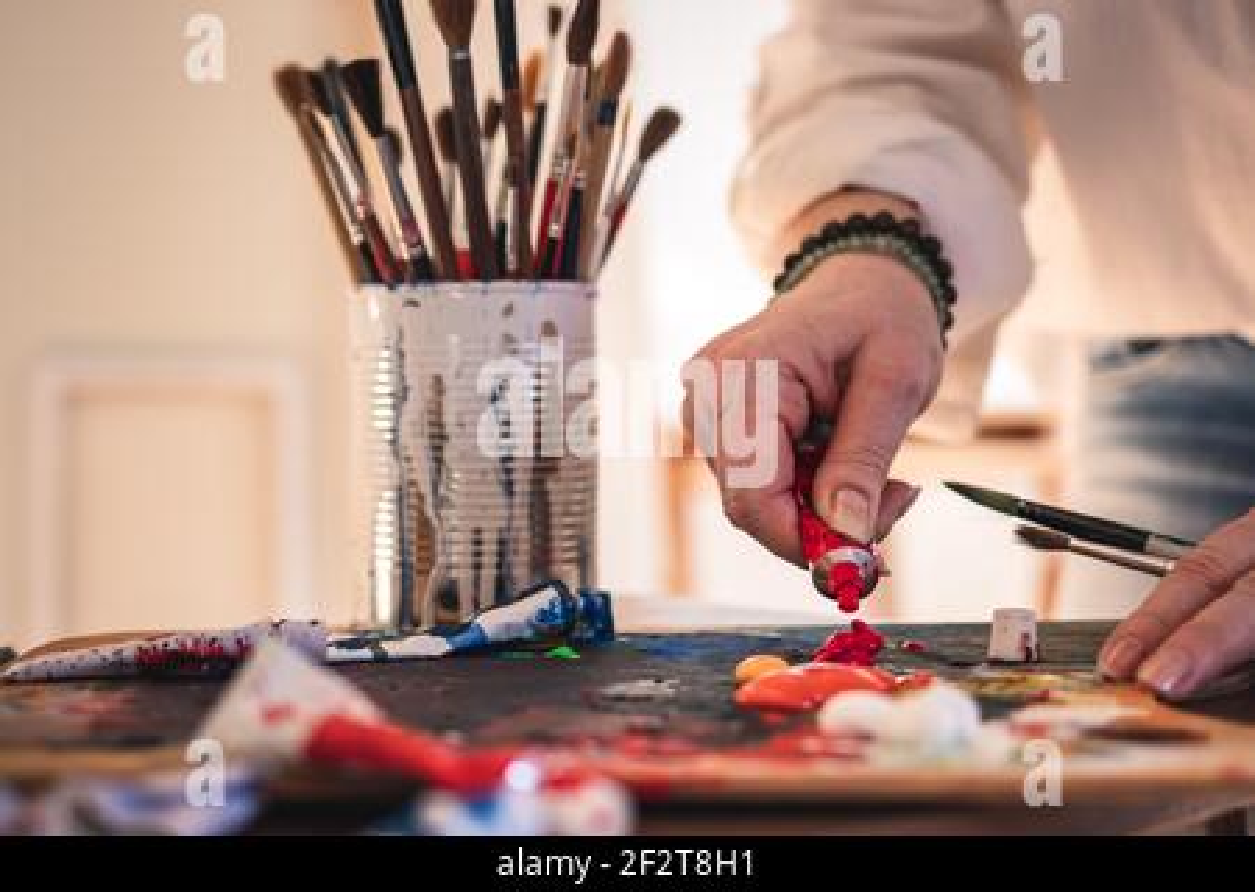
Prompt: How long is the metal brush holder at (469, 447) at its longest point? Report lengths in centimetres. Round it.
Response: 13 centimeters

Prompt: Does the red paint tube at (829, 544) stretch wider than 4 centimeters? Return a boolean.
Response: False

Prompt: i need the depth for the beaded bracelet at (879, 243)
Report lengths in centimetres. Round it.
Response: 106 centimeters

